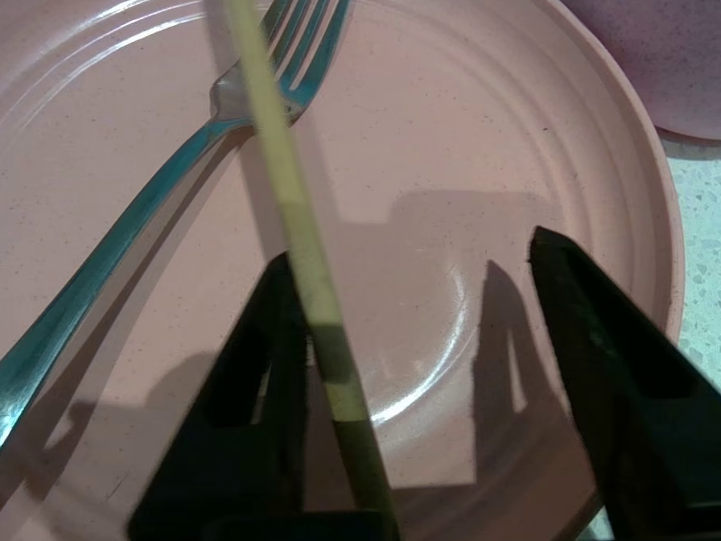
[request] depth from camera for pixel x=304, y=72
(Unit: centimetres) No need to be exact. Just the number.
[reply] 16
[request] Work out how far pixel x=184, y=192 is from the camera's viewpoint. (Unit: centimetres) No need to be exact. Just the number.
[reply] 15
[request] what is distance of pixel x=680, y=245 to the camera
(Unit: centimetres) No need to be exact. Just the number.
[reply] 12
[request] Camera-to-pixel x=70, y=319 range in centimetres? No need to be exact. Just the number.
[reply] 12
[request] Between pixel x=129, y=419 and pixel x=459, y=65, which is at greater depth?
[reply] pixel x=459, y=65
[request] How far away does pixel x=83, y=249 sit from the point where this was shot in centimetres? No need to be exact. Just the number.
[reply] 14
[request] What is the Euclidean distance between pixel x=70, y=319 and pixel x=129, y=419 in centimetres? No need to be exact. Just the number.
[reply] 3
[request] Roughly how far is pixel x=304, y=72 from pixel x=83, y=249 in the actual scene in centimetres? No need to be exact. Just the number.
[reply] 8
